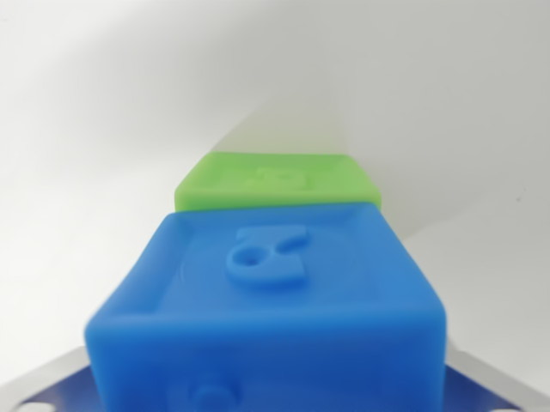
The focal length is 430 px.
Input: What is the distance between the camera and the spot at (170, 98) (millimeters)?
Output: ~157mm.
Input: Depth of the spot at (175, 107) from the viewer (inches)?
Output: ~6.2in.
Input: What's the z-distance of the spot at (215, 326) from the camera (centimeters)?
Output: ~7.0cm.
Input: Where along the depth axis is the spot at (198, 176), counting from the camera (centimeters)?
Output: ~12.9cm.
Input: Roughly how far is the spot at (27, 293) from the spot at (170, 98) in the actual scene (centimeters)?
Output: ~10.2cm.
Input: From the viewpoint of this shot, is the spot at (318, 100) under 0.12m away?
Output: No.
